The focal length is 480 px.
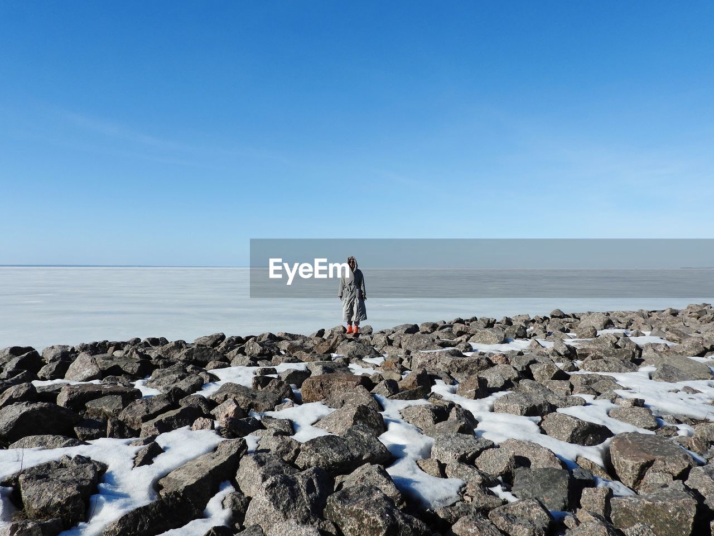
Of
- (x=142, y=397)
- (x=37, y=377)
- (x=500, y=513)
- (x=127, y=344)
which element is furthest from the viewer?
(x=127, y=344)

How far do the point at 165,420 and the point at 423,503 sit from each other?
232 centimetres

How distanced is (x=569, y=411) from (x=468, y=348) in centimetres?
288

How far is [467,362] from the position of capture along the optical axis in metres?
6.14

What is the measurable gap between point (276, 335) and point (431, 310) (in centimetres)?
688

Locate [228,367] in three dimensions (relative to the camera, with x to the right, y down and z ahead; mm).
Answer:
(-1719, 1331, 6414)

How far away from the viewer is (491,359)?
6.55 metres

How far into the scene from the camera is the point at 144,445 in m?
3.64

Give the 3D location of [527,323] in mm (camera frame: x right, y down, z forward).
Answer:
(3912, 1274, 11016)

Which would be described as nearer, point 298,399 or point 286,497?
point 286,497

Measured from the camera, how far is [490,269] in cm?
7962

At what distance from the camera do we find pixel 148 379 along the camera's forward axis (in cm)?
579

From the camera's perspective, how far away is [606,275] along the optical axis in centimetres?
5031

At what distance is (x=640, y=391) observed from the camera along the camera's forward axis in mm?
5438

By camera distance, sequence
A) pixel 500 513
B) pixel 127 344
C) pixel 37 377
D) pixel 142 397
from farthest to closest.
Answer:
1. pixel 127 344
2. pixel 37 377
3. pixel 142 397
4. pixel 500 513

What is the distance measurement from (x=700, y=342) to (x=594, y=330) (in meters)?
1.78

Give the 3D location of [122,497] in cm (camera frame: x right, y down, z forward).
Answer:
(-148, 145, 304)

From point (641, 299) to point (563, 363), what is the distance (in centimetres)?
1585

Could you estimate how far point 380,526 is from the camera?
2.60 m

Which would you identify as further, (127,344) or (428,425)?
(127,344)

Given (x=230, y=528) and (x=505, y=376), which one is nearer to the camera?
(x=230, y=528)

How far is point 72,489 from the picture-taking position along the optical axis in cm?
288

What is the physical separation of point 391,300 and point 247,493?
16.2 metres
